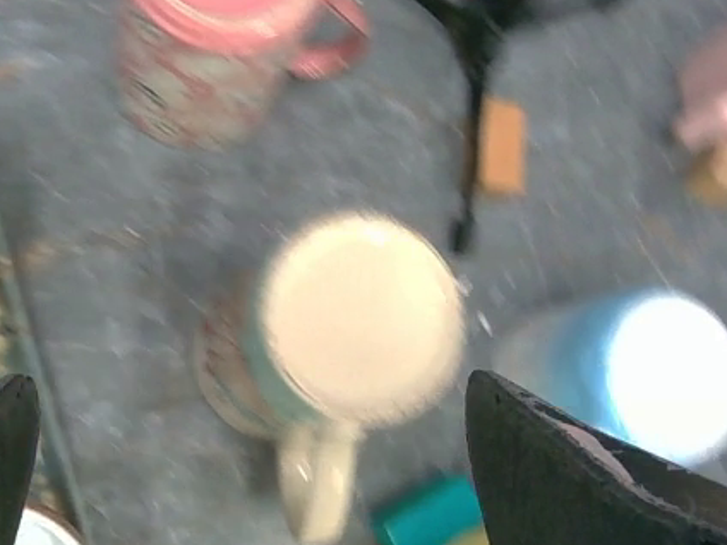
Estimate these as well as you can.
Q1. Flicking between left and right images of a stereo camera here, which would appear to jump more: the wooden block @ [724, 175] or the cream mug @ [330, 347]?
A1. the cream mug

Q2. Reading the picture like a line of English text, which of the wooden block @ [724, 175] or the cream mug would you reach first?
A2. the cream mug

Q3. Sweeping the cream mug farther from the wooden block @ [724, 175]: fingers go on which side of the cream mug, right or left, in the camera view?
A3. right

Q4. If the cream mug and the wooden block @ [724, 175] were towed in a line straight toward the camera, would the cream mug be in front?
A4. yes

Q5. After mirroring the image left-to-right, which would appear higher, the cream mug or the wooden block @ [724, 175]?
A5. the wooden block

